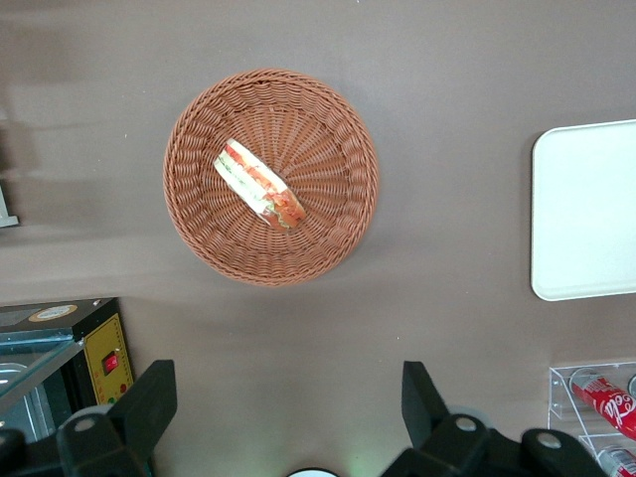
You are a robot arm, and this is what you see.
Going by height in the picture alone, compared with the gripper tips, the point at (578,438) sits lower.
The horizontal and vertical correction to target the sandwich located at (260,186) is 6 centimetres to the left and 7 centimetres up.
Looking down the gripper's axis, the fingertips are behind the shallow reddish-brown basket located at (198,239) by 39 centimetres.
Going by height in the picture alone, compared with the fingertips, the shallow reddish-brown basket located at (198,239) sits higher.
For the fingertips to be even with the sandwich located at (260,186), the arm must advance 32 centimetres.
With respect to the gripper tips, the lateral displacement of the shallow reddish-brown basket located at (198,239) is 16 centimetres to the left.
